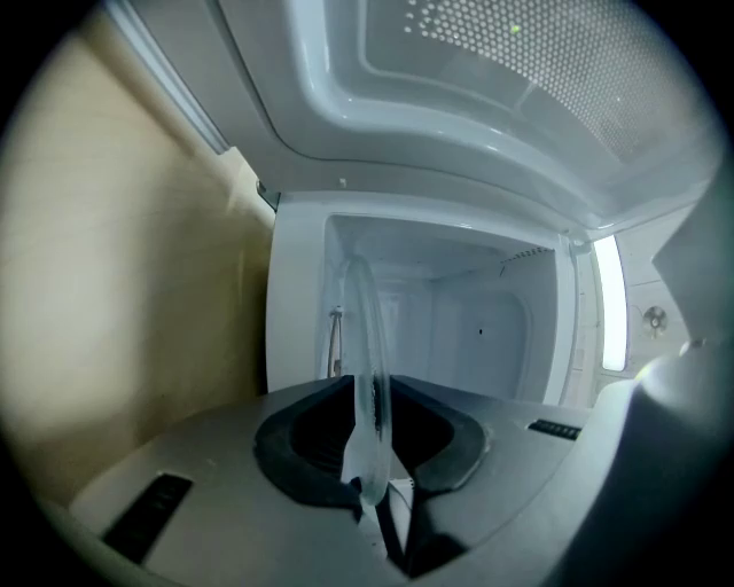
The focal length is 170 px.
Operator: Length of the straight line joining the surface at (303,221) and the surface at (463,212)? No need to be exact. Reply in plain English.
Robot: They're about 12 cm apart.
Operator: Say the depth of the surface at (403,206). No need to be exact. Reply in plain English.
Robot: It's about 11 cm away.
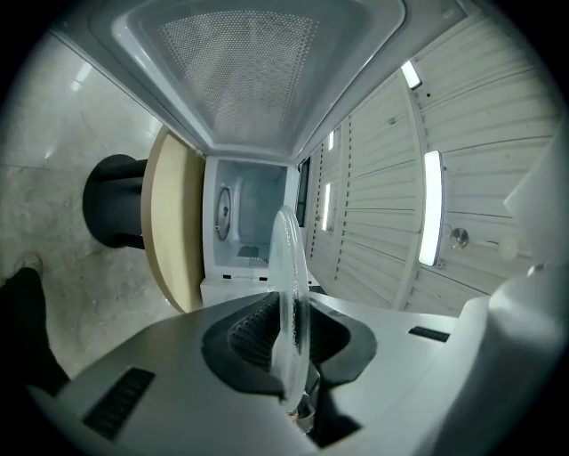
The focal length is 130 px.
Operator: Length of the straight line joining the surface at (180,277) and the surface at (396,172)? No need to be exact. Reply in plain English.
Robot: They're about 287 cm apart.
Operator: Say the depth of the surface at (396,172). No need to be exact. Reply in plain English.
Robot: It's about 182 cm away.
